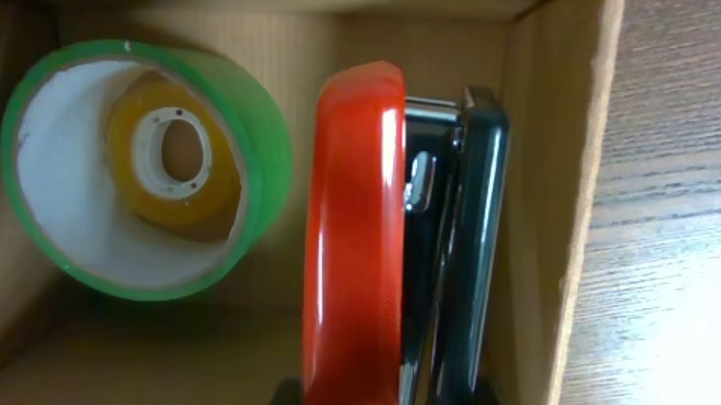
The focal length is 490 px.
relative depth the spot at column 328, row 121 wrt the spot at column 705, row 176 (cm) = -13.2
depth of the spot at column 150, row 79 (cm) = 19.8
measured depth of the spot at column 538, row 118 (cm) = 14.1
